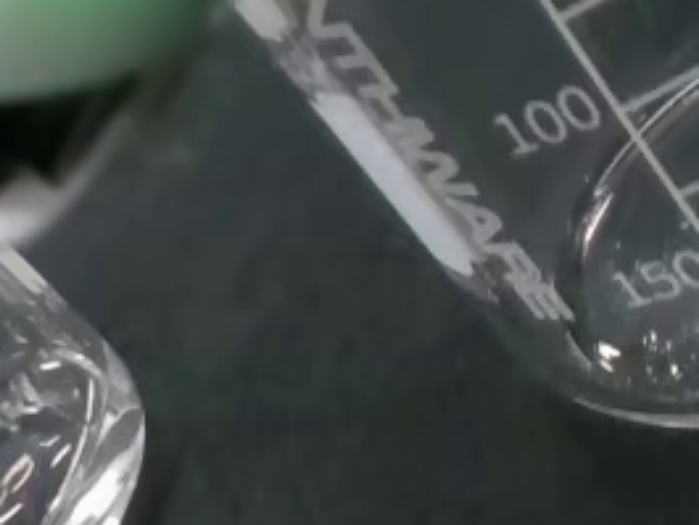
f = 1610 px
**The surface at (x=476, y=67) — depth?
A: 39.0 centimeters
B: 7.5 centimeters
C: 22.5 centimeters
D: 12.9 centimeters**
D

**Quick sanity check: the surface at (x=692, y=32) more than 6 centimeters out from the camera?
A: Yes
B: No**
A

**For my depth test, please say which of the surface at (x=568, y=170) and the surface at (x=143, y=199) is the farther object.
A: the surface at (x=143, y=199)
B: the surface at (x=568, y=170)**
A

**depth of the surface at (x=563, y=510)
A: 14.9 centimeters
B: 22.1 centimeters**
A

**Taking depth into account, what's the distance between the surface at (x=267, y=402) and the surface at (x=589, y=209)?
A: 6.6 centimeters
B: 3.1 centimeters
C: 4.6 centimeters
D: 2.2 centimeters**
A

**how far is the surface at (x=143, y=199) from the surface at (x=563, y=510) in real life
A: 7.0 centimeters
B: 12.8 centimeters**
B

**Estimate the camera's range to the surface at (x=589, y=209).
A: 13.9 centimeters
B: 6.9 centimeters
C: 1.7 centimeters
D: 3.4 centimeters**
A

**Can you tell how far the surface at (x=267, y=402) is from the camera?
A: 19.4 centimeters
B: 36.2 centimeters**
A

